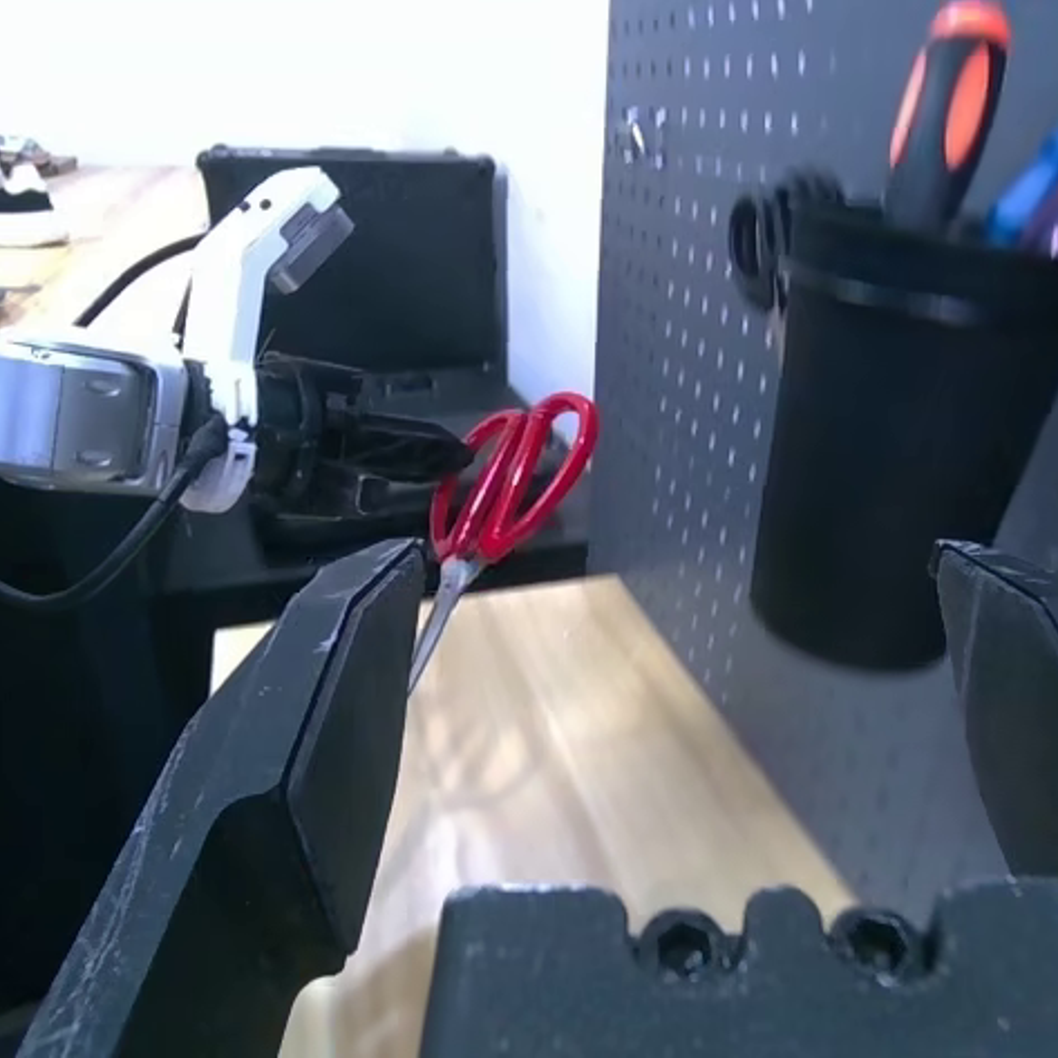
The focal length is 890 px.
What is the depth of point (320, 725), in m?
0.086
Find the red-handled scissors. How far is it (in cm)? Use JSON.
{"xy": [490, 526], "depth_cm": 35.7}
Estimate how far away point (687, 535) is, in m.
0.554
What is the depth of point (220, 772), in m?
0.080
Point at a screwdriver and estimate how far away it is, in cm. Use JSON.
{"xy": [958, 74], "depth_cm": 23.6}
